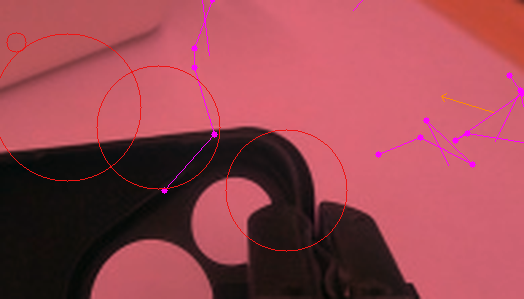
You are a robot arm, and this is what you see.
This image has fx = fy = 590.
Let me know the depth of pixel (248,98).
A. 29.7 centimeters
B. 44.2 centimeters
A

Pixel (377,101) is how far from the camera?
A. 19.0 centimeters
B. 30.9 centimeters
B

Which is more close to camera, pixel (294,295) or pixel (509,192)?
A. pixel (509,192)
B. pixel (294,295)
B

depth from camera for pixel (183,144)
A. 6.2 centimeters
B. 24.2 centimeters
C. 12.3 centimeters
C

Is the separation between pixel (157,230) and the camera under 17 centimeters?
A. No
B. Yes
B

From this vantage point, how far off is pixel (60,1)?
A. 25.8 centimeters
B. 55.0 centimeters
A

